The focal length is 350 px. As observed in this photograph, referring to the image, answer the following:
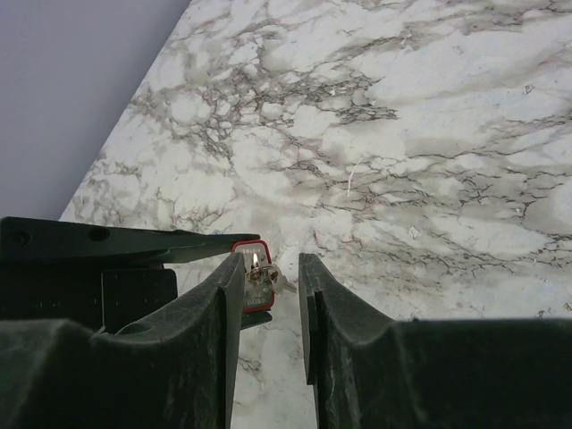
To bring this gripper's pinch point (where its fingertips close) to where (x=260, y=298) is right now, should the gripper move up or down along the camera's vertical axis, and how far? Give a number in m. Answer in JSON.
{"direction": "down", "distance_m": 0.021}

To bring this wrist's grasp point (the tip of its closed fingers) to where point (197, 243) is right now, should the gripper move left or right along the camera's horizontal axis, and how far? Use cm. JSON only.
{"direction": "left", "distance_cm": 4.0}

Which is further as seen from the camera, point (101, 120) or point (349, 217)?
point (101, 120)

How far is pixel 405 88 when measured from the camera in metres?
0.340

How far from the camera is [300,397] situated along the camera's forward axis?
278 millimetres

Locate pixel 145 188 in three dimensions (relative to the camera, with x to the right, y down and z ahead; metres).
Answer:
(-0.212, -0.042, 0.522)

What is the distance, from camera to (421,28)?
1.174ft

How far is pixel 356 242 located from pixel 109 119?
1.968 ft

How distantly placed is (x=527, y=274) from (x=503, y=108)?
0.447 feet

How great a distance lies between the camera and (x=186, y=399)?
6.3 cm

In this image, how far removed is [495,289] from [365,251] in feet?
0.322

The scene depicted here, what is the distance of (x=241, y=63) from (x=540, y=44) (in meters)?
0.366

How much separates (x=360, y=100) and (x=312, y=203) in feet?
0.394

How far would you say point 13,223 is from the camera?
0.527 feet

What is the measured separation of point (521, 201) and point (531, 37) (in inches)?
5.90

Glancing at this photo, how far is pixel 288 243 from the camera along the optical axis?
1.125 ft

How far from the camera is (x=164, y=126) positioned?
56.3 cm

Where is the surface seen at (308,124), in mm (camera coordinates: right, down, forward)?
(23, -101, 390)

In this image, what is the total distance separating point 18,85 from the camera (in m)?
0.572

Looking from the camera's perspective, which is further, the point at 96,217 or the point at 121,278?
the point at 96,217

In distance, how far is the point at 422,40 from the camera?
13.84 inches

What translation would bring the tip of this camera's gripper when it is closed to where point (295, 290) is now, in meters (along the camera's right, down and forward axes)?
(0.014, 0.049, 0.170)

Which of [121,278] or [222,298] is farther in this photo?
[121,278]

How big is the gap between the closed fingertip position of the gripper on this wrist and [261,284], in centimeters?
2.5

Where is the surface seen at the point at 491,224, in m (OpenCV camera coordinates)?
(0.147, 0.006, 0.253)

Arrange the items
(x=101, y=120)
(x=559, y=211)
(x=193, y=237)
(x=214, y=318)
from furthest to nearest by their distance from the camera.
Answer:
(x=101, y=120)
(x=559, y=211)
(x=193, y=237)
(x=214, y=318)

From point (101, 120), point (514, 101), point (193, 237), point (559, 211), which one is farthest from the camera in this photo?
point (101, 120)
